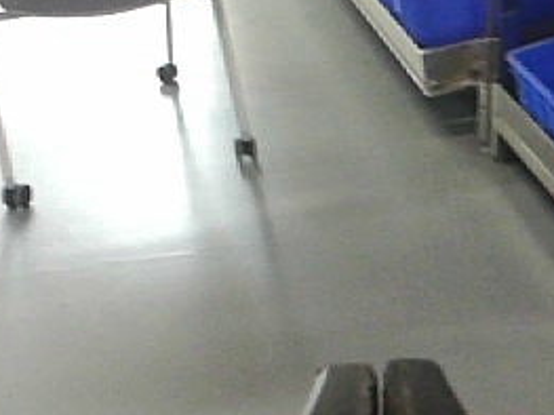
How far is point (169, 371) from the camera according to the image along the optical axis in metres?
1.748

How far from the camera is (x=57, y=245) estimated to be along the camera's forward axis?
2133 millimetres

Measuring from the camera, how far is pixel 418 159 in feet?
7.628

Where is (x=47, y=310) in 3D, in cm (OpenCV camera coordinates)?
(-41.4, 18.6, 193.6)

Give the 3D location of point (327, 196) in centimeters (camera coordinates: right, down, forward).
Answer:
(10.5, -2.2, 220.7)

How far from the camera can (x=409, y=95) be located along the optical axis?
262.6cm

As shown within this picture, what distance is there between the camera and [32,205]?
229.3 centimetres

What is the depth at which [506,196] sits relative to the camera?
2128mm

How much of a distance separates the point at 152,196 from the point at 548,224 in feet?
2.778

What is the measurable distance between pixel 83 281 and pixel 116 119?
74.8 cm

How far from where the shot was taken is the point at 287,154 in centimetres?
239.1

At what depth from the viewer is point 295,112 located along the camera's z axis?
2.608 m

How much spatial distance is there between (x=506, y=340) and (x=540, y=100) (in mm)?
550

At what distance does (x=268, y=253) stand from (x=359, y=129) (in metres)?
0.570

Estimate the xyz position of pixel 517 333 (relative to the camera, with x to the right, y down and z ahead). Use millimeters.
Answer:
(400, 213, 1721)

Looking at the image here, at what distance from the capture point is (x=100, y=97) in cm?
277.3

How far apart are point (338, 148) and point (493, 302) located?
0.709 metres
